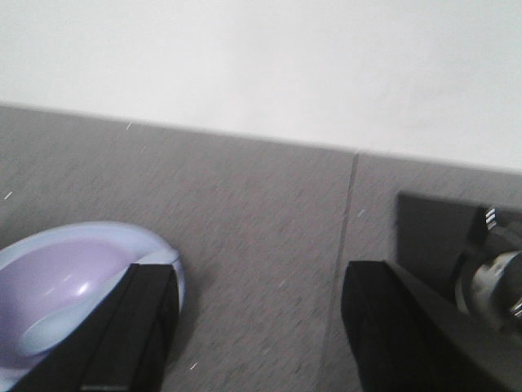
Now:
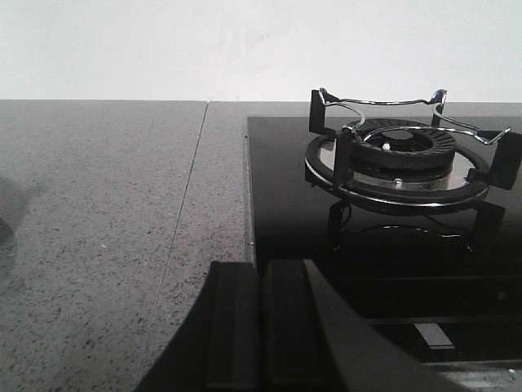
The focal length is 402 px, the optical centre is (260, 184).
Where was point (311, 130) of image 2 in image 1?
[469, 238]
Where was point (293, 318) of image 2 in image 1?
on the gripper
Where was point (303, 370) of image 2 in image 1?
on the gripper
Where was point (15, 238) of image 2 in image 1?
[194, 345]
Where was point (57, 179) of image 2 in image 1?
[223, 264]
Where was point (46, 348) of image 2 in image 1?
out of view
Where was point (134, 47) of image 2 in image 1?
[292, 97]
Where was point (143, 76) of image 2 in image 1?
[296, 122]
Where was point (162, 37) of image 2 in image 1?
[321, 89]
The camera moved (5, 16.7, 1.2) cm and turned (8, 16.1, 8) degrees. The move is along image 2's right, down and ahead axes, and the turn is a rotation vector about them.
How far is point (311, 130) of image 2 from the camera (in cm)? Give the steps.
Match in image 1: (469, 238)
Lens distortion: small
With the camera's turn undone = (469, 238) rotated by (-8, -16.1, -8) degrees = (353, 268)
Shift in y = 268 − 130 = 138 px
Pixels from centre = 268 − 184 = 84 px
Depth = (focal length × move down − pixels from centre × move ahead) / shift = (402 × 16.7 − 84 × 1.2) / 138 = (6713.4 − 100.8) / 138 = 6612.6 / 138 = 47.9 cm
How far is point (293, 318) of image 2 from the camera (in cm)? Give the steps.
Match in image 1: it moves with the camera, so can't triangulate
Estimated depth ≈ 8.3 cm
